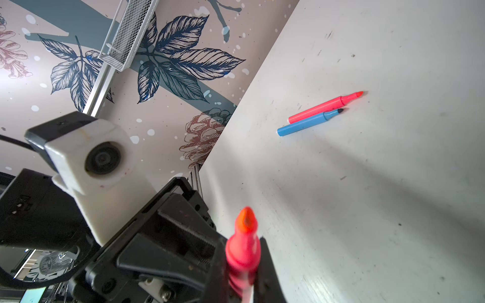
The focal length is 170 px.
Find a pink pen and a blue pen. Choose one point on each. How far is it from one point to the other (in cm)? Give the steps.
Pink pen: pixel (243, 246), depth ≈ 6.8 cm
Blue pen: pixel (322, 117), depth ≈ 26.1 cm
Difference in the image plane ≈ 14.8 cm
Depth difference = 26.1 - 6.8 = 19.3 cm
Distance = sqrt(difference in the image plane^2 + depth difference^2) = sqrt(14.8^2 + 19.3^2) = 24.3 cm
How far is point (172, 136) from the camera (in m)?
0.625
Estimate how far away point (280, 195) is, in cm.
28.5
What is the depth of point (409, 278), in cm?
14.1
